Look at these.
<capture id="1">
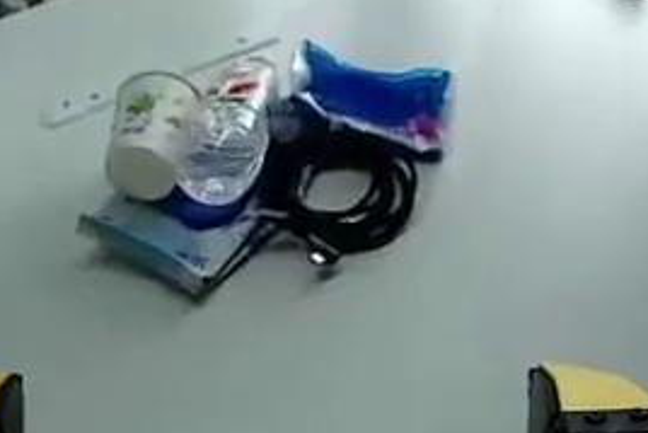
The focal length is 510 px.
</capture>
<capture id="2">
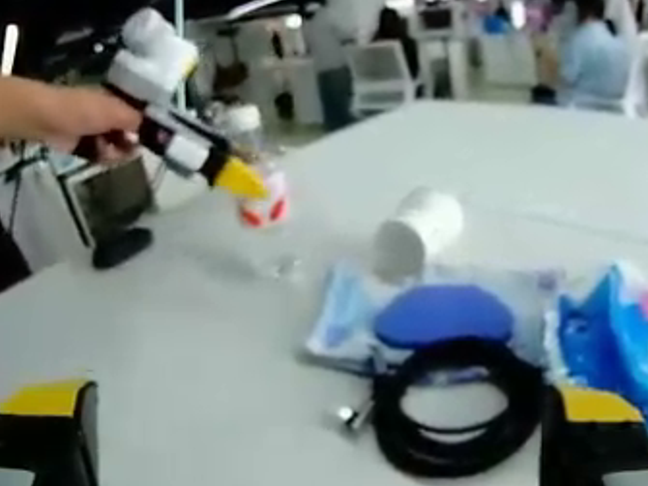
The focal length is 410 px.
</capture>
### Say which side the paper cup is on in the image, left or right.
right

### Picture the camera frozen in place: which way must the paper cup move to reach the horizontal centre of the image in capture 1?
right

